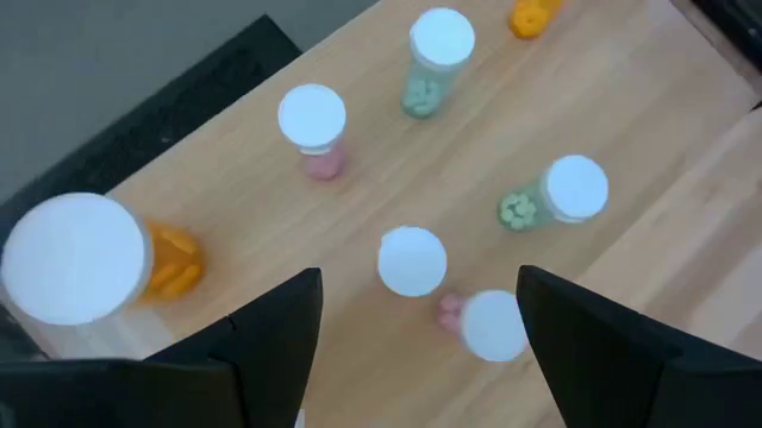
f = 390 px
1. Up or down in my own frame, to aim at the orange bottle near 525,25? Answer in JSON.
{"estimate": "up"}
2. What tool-frame translation puts the tip on the pink bottle near 311,111 in mm? Answer in JSON. Positive means right and down and forward.
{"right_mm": -39, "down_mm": -43, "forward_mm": 56}
3. How far must the end effector move forward until its tips are level with the orange bottle near 525,25 in mm? Answer in JSON.
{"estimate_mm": 151}
4. Fingertips to the white cap near 77,251: how far in mm? Answer in JSON.
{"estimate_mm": 115}
5. Horizontal alignment with the orange bottle near 525,25 requires moving which way, left or right? Answer in JSON.
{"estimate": "right"}
